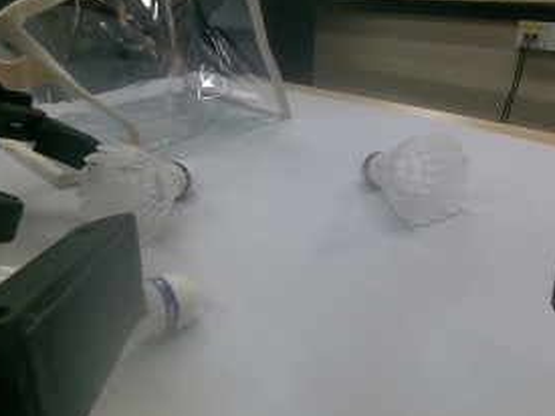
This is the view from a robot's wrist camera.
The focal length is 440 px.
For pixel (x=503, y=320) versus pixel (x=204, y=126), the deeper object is pixel (x=204, y=126).
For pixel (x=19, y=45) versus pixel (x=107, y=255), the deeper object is pixel (x=19, y=45).
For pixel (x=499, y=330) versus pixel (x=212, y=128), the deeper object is pixel (x=212, y=128).
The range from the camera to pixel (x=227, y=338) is 20.5 centimetres.
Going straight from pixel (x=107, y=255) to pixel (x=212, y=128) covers 40.3 centimetres.
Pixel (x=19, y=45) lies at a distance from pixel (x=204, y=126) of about 21.2 centimetres.
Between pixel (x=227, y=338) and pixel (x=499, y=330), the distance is 12.6 centimetres.
